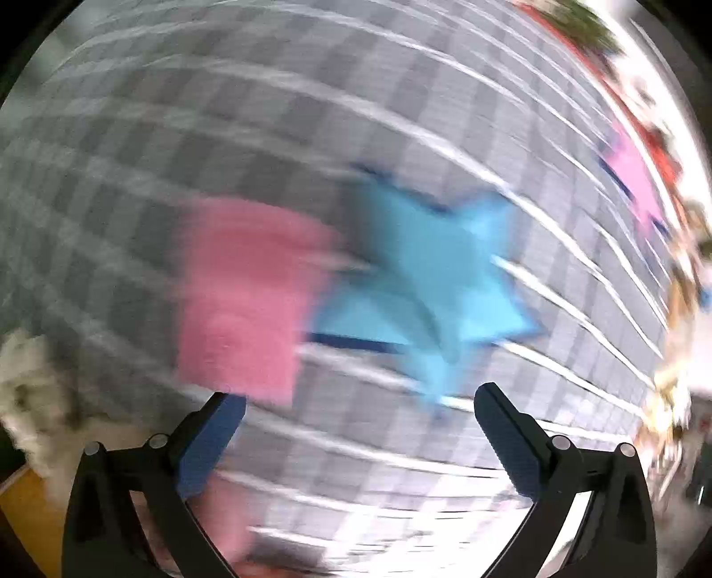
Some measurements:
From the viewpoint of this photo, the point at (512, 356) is thirteen centimetres away.
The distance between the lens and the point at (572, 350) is thirteen centimetres.
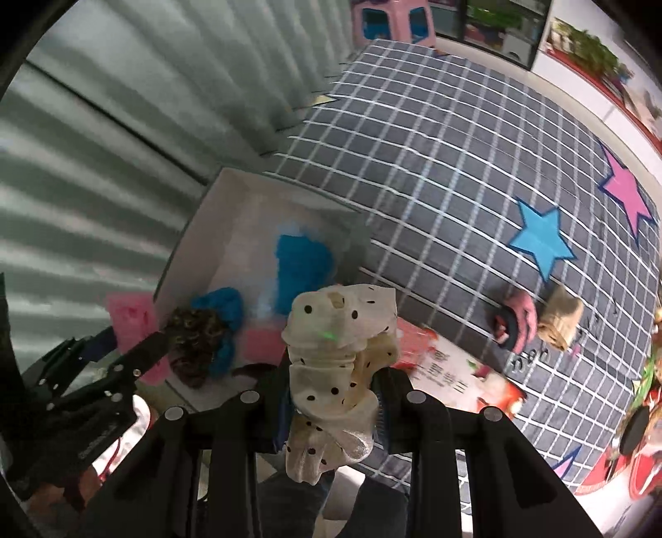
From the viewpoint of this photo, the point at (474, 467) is five centimetres away.
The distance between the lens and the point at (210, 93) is fifty-eight centimetres.
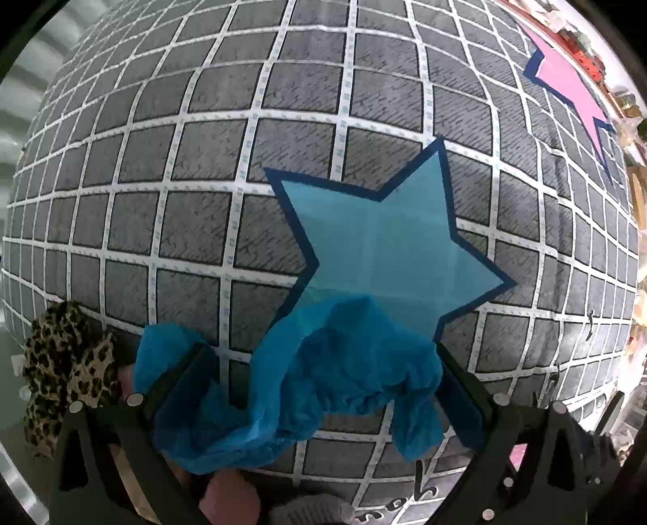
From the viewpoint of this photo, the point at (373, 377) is eight centimetres away.
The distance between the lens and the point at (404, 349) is eight centimetres.
